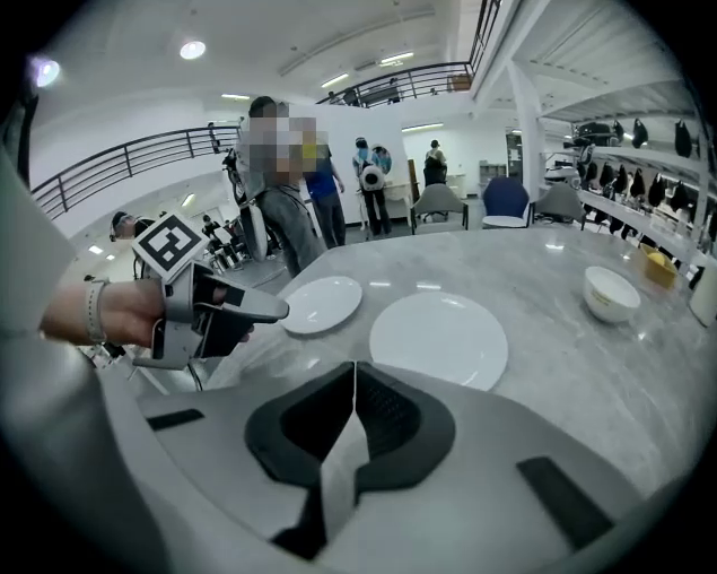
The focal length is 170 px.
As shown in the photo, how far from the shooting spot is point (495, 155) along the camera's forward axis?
3.30m

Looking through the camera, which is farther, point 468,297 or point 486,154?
point 486,154

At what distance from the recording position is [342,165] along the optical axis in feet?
9.91

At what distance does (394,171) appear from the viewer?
9.269 feet

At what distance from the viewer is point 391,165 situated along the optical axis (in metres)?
2.79

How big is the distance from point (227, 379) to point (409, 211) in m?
3.20

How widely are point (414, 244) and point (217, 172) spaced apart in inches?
199.69

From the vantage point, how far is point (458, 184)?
400.7 cm

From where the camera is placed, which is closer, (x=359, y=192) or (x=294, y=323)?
(x=294, y=323)

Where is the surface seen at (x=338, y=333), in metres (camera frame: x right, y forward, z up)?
(-0.029, 0.236, -0.067)

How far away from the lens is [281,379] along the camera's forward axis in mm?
188

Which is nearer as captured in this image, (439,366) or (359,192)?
(439,366)

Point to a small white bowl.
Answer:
(612, 293)

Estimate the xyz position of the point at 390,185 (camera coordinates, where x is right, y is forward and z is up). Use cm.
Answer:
(55.0, 263.9, 174.3)

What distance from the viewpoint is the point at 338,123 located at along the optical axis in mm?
2522

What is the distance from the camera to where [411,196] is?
2.79 metres

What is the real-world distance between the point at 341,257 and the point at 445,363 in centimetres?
38.3

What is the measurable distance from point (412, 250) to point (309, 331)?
0.32 m
